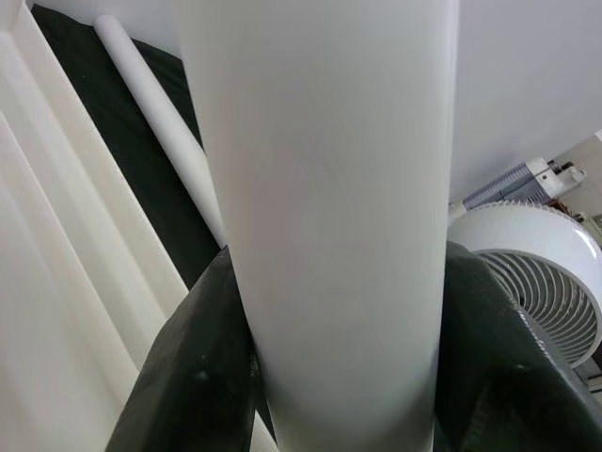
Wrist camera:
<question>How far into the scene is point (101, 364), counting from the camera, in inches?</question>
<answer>8.1 in</answer>
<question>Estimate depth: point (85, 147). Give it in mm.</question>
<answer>266 mm</answer>
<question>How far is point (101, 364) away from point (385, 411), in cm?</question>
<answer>19.5 cm</answer>
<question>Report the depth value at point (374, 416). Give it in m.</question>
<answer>0.062 m</answer>
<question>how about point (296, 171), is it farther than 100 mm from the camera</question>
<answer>no</answer>
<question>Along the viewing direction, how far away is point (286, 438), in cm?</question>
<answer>7.0 cm</answer>
